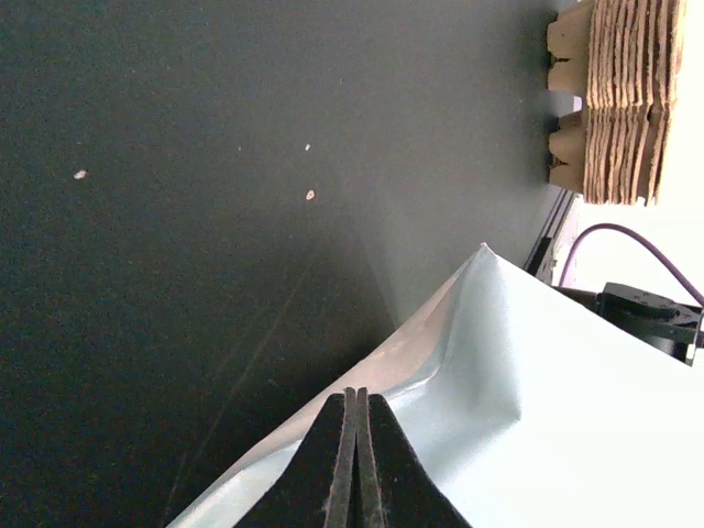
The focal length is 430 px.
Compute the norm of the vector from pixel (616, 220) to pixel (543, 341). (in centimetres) about 63.3 centimetres
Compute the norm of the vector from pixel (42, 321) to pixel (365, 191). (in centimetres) about 13.0 centimetres
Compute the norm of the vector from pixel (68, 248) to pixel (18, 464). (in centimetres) about 4.9 centimetres
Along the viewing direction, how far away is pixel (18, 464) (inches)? about 3.8 inches
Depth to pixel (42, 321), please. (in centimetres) about 9.5 centimetres
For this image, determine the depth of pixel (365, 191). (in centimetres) about 19.2 centimetres
